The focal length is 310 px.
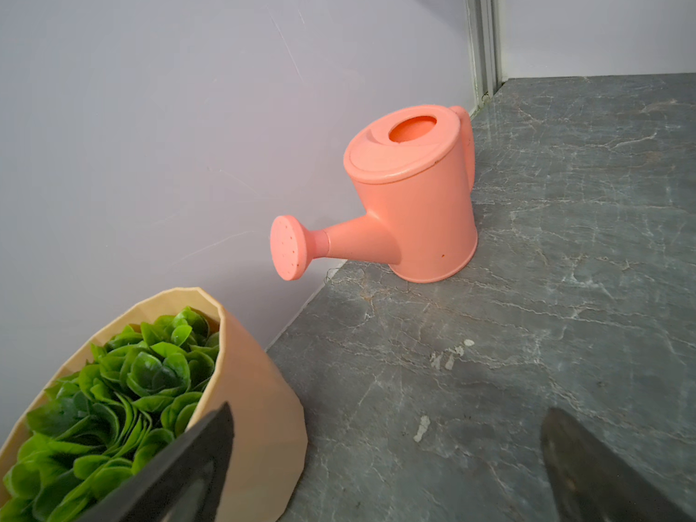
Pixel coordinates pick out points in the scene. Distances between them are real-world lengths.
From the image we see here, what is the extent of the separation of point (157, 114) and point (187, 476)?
25.4 centimetres

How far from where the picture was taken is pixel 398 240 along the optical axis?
26.1cm

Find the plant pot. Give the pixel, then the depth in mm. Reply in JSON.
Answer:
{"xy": [260, 411], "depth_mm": 190}

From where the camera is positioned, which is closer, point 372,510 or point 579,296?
point 372,510

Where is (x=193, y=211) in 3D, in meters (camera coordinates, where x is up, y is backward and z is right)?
(0.042, -0.290, -0.134)

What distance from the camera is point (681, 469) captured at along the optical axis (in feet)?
0.494

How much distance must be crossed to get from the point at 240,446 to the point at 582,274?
26.5 centimetres

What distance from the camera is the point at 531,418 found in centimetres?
19.4

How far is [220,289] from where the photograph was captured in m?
0.327

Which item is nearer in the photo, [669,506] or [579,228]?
[669,506]

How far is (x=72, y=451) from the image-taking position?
0.172 metres

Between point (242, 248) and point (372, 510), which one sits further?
point (242, 248)

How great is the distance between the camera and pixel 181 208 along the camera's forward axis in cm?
28.3

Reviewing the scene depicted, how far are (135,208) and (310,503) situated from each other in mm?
244

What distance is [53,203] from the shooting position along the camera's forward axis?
23.4cm

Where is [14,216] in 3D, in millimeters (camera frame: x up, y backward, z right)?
(27, -224, -214)

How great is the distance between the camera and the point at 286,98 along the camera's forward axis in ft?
1.027

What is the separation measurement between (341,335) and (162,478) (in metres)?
0.228
